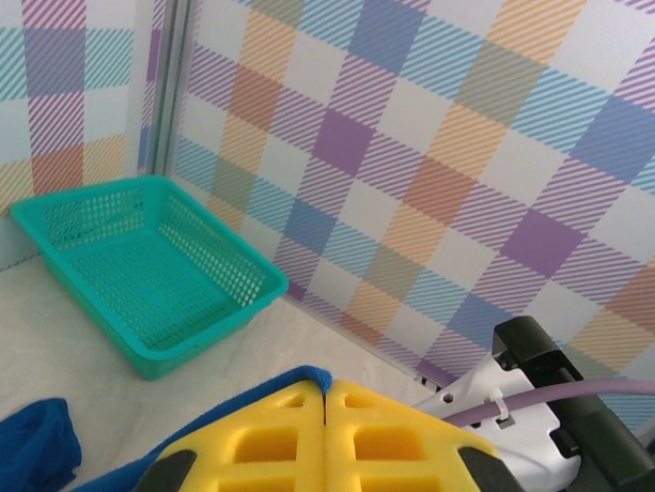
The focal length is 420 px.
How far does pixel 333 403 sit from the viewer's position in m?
0.078

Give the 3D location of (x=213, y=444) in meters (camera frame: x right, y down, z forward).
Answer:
(-0.018, 0.031, 0.064)

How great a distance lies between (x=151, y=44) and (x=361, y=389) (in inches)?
30.08

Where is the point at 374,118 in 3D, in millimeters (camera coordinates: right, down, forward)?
(73, -200, 657)

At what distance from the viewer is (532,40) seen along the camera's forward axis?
0.537 m

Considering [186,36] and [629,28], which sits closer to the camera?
[629,28]

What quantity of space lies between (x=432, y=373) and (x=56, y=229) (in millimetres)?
708

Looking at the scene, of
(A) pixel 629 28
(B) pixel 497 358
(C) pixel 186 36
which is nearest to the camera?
(B) pixel 497 358

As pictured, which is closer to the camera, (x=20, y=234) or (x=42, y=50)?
(x=42, y=50)

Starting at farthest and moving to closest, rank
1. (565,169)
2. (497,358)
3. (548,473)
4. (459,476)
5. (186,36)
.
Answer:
(186,36), (565,169), (497,358), (548,473), (459,476)

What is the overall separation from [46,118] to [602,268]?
0.832 m

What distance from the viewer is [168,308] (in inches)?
26.41

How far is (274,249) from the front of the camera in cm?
84.0

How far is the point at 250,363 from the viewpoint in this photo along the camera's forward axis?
64.5 centimetres

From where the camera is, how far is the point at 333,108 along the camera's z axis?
2.217ft

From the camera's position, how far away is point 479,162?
2.050ft

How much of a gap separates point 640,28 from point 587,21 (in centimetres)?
5.7

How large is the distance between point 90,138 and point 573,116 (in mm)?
718

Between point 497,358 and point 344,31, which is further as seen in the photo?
point 344,31

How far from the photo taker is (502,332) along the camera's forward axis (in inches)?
9.40

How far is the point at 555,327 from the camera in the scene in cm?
68.6

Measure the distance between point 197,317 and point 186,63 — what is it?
0.444m

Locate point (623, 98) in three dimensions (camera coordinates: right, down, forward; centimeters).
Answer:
(37.4, -18.6, 52.9)
